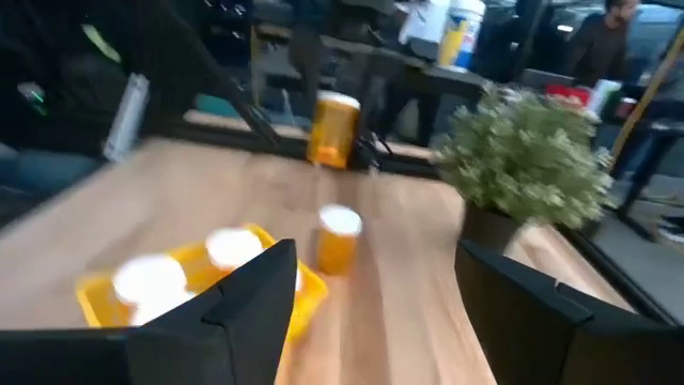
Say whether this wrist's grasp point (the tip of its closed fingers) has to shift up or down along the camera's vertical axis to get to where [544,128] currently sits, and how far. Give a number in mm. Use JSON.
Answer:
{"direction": "up", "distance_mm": 87}

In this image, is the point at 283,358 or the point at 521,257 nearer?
the point at 283,358

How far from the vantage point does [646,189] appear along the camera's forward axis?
2718mm

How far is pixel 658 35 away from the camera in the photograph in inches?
106.95

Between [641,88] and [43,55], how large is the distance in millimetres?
2941

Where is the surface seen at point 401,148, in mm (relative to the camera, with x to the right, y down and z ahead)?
(122, -106, 814)

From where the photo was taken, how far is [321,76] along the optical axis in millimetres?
340

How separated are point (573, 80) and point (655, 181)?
3.799ft

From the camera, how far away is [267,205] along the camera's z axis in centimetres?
49.8

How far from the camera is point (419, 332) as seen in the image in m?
0.34

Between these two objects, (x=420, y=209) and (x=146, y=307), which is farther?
(x=420, y=209)

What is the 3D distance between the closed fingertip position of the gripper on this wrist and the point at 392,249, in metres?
0.35

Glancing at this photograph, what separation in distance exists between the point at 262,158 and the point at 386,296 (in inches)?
14.81

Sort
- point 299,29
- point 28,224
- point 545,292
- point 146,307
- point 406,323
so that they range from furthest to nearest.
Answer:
point 28,224 > point 406,323 > point 299,29 > point 146,307 > point 545,292

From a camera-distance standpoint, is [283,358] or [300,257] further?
[300,257]

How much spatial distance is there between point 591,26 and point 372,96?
9.376 ft

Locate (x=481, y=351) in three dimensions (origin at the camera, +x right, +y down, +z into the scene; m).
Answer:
(0.125, 0.149, 0.328)

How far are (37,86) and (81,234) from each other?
448 millimetres

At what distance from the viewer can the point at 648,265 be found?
7.066 feet

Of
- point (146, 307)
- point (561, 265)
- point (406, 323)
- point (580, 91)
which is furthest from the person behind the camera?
point (580, 91)

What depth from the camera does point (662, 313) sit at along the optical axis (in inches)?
15.70

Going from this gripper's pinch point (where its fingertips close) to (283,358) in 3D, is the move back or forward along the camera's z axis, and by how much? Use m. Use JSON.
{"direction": "forward", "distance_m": 0.178}

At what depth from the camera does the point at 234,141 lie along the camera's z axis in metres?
0.65

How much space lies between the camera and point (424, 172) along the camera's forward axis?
680 mm

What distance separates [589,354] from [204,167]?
58.8cm

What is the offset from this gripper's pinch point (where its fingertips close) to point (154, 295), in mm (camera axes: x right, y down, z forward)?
(-144, 52, 128)

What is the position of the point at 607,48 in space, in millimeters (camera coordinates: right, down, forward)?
(1785, -1001, 2381)
